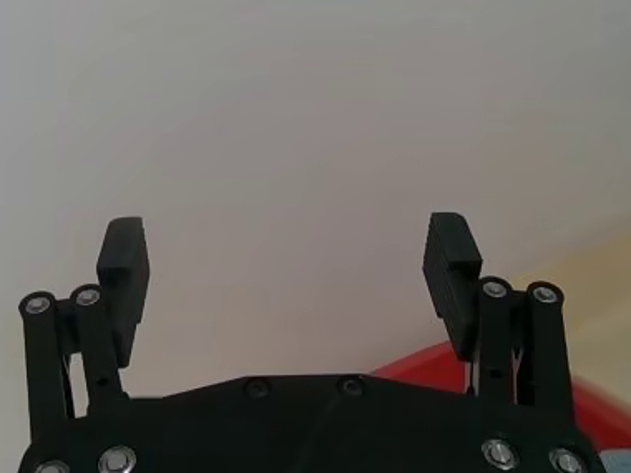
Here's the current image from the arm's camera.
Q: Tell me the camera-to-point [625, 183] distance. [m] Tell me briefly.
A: About 0.655 metres from the camera.
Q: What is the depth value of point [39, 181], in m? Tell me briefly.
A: Looks like 0.425 metres.
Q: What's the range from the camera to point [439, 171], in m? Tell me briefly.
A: Its depth is about 0.564 metres.
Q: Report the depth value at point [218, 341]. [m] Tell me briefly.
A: Estimated at 0.527 metres.
